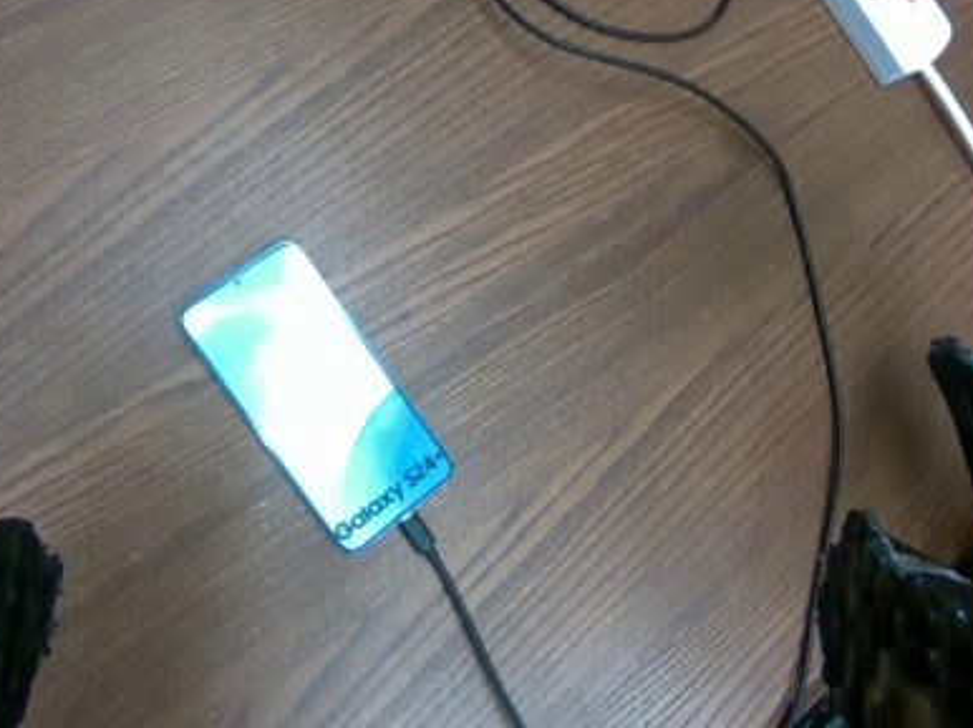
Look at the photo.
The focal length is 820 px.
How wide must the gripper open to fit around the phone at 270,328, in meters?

around 0.073 meters

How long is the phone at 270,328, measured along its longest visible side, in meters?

around 0.157 meters

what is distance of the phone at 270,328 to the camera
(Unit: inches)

around 17.4 inches

